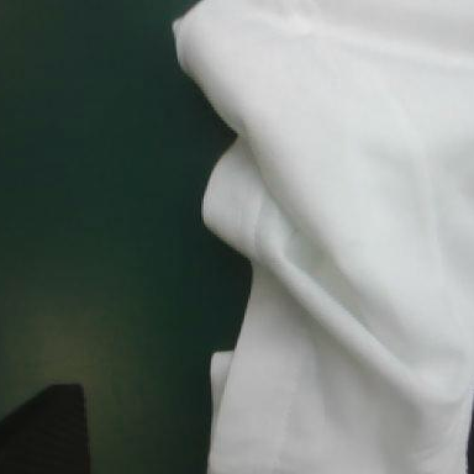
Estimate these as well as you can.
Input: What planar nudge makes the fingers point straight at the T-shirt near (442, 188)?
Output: Translate 5.9 cm right and 2.1 cm up.
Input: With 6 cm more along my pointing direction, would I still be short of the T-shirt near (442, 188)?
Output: Yes.
